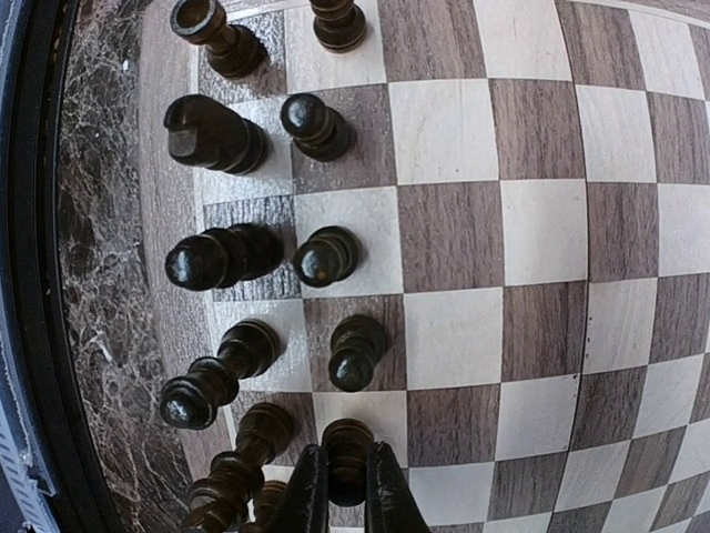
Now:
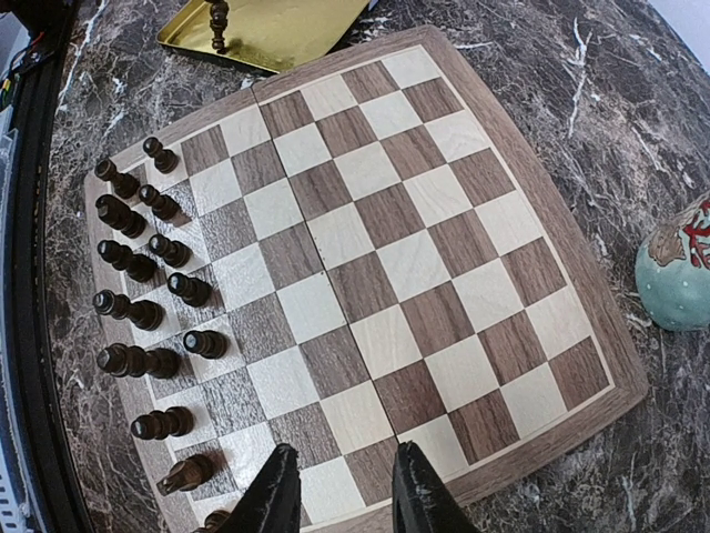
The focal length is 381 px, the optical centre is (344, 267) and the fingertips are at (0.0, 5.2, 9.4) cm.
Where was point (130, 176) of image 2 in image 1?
[246, 28]
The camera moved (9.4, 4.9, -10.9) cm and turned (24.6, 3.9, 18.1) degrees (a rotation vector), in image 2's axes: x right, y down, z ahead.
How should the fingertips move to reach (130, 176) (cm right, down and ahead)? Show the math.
Match in image 1: (246, 28)
Lens distortion: significant, but it mostly cancels in the depth
With the camera's turn undone = (246, 28) rotated by (-24.6, -3.9, -18.1) degrees = (195, 251)
Shift in y = 251 - 176 = 75 px
Pixels from centre = 251 - 267 = -16 px
Depth = (focal length * move down - pixels from centre * move ahead) / shift = (381 * 4.9 - (-16) * (-10.9)) / 75 = (1866.9 - 174.4) / 75 = 1692.5 / 75 = 22.6 cm
Right of the camera ≈ -14.5 cm
Down from the camera ≈ -6.2 cm
From the fingertips = (right, down, depth) - fingertips = (-14.5, -6.2, 22.6) - (0.0, 5.2, 9.4) = (-14.5, -11.4, 13.2) cm
Between the fingers? no
